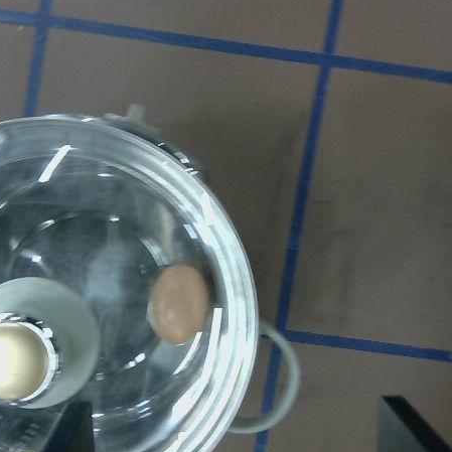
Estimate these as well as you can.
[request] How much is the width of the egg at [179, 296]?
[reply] 3.9 cm
